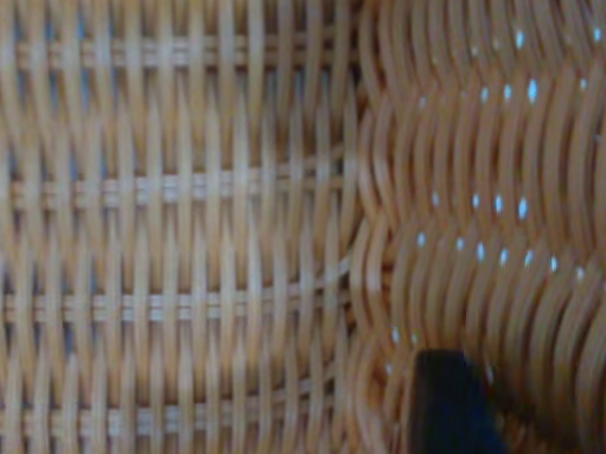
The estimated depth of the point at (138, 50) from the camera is 141 millimetres.
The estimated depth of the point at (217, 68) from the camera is 141 millimetres.
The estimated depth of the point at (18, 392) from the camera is 150 millimetres.
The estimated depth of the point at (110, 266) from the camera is 147 millimetres.
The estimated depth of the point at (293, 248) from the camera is 147 millimetres.
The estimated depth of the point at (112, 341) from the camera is 150 millimetres.
